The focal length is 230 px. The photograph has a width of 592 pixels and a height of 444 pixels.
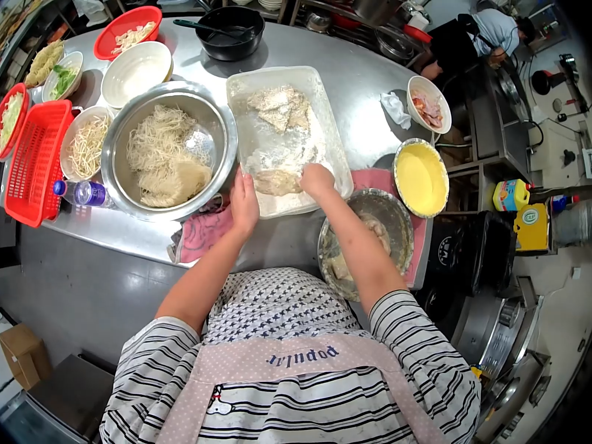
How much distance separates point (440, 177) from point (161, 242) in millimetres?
878

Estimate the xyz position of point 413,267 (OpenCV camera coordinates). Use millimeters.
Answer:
(400, 156, 692)

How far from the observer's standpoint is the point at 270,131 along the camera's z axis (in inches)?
22.66

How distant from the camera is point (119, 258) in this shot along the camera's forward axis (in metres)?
1.126

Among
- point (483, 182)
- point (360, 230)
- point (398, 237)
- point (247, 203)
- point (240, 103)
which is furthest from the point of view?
point (483, 182)

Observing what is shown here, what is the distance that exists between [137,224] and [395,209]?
27.64 inches

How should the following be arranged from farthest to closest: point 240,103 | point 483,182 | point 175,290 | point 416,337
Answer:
1. point 483,182
2. point 240,103
3. point 175,290
4. point 416,337

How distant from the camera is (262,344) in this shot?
232 mm

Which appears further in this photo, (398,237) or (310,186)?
(398,237)

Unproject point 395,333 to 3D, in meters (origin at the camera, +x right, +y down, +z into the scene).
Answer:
(0.139, 0.152, 0.263)

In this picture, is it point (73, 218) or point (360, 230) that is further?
point (73, 218)

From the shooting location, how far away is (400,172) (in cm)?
64.0

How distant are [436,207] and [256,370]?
684mm

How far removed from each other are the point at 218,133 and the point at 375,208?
47.8cm

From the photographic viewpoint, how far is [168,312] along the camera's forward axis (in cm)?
29.6

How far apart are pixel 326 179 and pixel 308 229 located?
0.823ft

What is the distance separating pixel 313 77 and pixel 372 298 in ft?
1.794

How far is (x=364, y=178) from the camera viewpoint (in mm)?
647

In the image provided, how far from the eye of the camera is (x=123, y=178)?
444mm

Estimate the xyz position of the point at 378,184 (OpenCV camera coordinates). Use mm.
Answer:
(249, -110, 648)

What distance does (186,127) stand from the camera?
0.516m

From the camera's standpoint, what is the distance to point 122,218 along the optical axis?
49.4 cm

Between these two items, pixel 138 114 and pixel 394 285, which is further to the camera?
pixel 138 114
